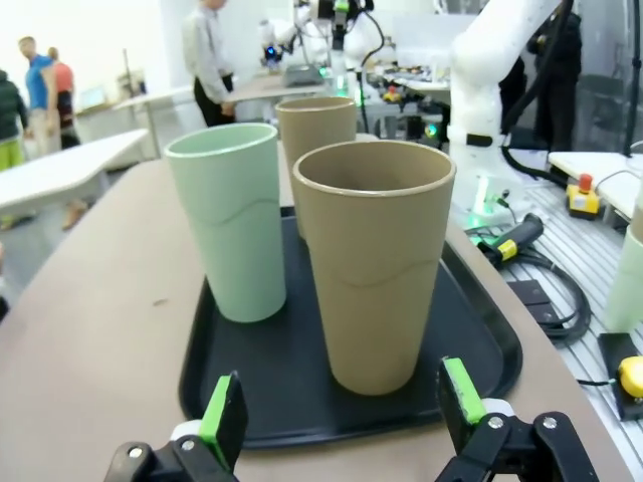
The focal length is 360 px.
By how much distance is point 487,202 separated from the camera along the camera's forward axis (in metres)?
0.722

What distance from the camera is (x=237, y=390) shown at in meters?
0.122

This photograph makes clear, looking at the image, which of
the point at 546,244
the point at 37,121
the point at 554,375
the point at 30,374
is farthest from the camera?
the point at 37,121

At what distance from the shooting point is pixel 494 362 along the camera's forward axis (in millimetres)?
253

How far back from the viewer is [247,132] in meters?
0.298

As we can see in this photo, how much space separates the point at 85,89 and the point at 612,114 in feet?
19.762

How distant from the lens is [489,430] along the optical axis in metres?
0.085

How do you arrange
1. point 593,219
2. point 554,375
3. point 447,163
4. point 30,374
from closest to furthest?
point 447,163
point 554,375
point 30,374
point 593,219

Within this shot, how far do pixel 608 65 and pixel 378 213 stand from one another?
4115 millimetres

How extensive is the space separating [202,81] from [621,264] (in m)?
2.276

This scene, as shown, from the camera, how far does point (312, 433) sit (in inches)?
8.65

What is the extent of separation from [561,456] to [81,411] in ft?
1.047

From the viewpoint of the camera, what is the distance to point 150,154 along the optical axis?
11.986ft

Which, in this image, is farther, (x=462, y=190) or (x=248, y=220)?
(x=462, y=190)

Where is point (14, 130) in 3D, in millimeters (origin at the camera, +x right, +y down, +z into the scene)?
(-2889, -1104, 2437)

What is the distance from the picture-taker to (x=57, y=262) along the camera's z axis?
44.6 cm

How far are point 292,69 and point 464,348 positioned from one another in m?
2.187

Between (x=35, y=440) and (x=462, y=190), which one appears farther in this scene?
(x=462, y=190)

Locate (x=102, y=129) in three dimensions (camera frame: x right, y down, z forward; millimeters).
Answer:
(-2436, -1320, 3441)

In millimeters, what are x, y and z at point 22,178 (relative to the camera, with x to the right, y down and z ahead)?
(-1120, -258, 1028)

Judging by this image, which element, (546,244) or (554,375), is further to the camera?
(546,244)

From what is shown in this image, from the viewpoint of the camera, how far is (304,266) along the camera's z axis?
1.279 ft
